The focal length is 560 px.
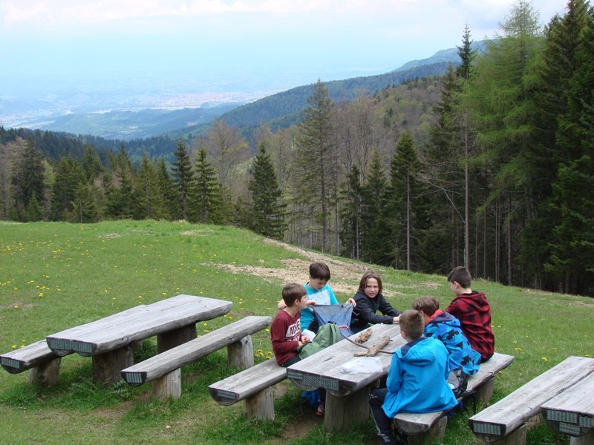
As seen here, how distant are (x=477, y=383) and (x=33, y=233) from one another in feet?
69.6

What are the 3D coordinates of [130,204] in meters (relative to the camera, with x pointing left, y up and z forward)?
(19.44, 2.12, 64.88)

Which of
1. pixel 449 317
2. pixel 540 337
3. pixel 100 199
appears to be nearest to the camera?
pixel 449 317

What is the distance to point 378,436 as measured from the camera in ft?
18.3

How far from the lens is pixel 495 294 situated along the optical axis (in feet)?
66.1

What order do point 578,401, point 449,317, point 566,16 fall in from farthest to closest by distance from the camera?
point 566,16 > point 449,317 > point 578,401

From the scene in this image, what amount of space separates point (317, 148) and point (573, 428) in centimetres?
4716

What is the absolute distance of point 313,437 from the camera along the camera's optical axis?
5.58m

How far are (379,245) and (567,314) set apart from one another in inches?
1425

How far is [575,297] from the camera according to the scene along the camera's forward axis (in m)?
22.1

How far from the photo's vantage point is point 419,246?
47.2 m

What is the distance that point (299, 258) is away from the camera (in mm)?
23125

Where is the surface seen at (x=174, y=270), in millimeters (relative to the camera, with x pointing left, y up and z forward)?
(3868, -1508, 17516)

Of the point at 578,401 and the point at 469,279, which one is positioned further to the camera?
the point at 469,279

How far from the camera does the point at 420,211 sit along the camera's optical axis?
4678 centimetres

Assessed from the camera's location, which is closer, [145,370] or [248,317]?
[145,370]

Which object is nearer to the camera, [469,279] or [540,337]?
[469,279]

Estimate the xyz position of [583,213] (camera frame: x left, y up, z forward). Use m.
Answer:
(-13.44, 0.44, 26.12)

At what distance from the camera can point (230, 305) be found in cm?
842

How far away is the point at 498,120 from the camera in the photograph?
1278 inches

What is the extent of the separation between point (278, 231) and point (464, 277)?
49840mm

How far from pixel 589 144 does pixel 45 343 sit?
2511 cm

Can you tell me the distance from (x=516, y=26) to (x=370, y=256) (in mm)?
26545
